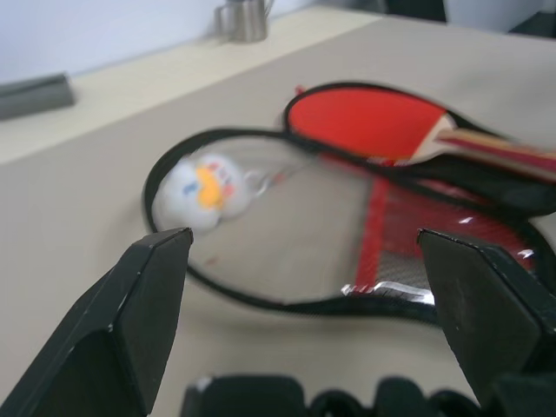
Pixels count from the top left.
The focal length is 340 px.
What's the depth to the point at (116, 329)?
I'd estimate 0.058 m.
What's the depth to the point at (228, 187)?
I'd estimate 0.242 m.
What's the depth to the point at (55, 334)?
I'd estimate 0.058 m.
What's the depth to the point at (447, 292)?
I'd estimate 0.085 m.
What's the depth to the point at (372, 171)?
I'd estimate 0.261 m.
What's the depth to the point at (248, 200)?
I'd estimate 0.260 m.
